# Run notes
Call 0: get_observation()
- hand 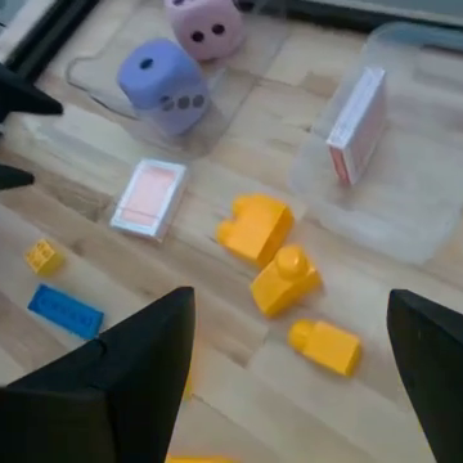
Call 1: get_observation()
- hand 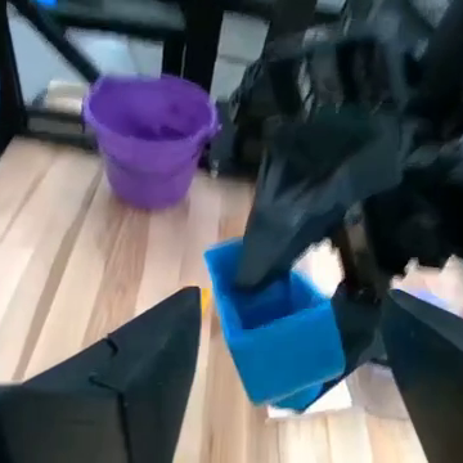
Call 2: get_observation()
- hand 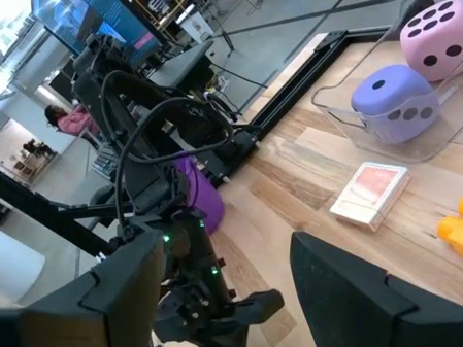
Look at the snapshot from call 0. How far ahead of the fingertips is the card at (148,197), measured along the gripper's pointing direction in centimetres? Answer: 36.8 centimeters
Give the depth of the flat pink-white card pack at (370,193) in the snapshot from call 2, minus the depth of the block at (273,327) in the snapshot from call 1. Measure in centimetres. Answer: 31.7 centimeters
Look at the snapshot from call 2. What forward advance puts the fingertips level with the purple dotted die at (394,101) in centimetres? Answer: 34.7 centimeters
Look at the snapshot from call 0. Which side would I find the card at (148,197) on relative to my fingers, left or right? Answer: Left
